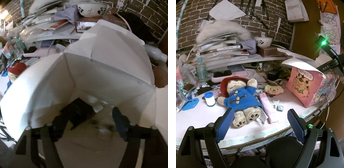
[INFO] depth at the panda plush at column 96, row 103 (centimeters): 18.0
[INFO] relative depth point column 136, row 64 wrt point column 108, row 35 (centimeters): -2.8
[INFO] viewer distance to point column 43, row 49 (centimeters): 28.1
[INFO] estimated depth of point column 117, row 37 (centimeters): 11.9
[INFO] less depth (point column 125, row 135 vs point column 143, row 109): point column 125, row 135
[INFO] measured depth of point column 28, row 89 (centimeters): 8.5
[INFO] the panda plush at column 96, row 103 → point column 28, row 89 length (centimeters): 14.5
